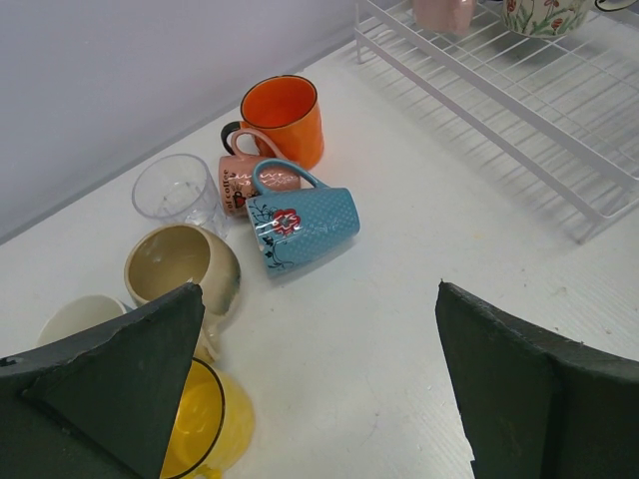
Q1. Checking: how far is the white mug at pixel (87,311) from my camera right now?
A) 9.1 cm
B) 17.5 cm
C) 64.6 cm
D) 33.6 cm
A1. D

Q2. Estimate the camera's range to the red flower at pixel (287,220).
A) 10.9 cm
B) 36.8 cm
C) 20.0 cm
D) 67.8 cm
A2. B

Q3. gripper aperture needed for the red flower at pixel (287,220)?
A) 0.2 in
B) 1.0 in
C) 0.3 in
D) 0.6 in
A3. B

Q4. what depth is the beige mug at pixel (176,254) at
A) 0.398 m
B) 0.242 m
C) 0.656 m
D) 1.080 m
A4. A

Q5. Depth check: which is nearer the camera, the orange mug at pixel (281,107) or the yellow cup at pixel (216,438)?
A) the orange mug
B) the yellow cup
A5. B

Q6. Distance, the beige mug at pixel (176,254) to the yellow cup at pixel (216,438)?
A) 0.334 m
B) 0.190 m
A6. B

